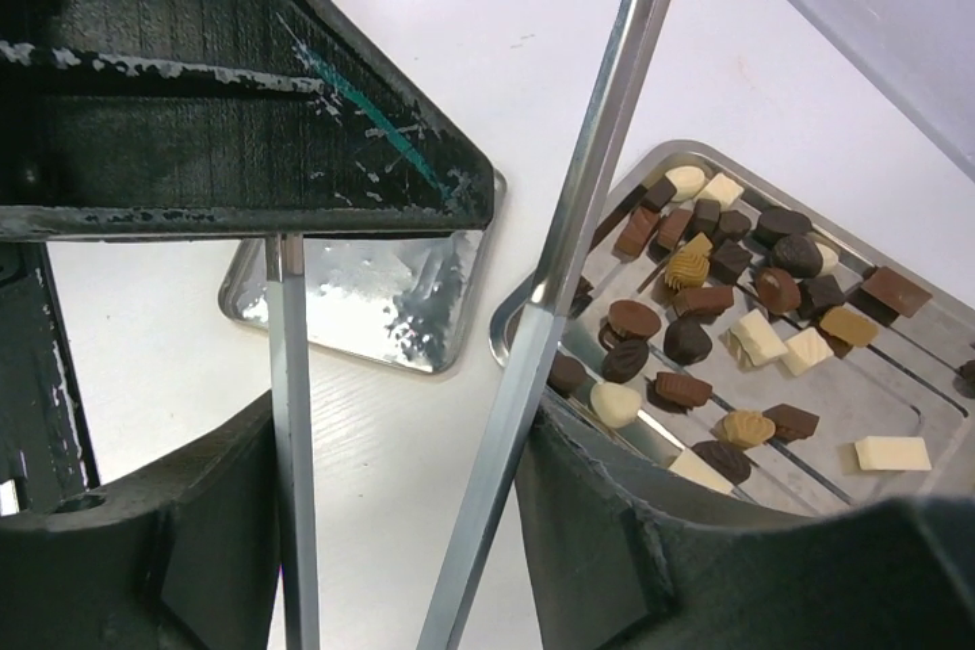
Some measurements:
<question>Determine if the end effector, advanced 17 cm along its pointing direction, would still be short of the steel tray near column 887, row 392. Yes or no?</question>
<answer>no</answer>
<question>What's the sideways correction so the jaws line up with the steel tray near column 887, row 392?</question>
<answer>13.0 in to the right.</answer>
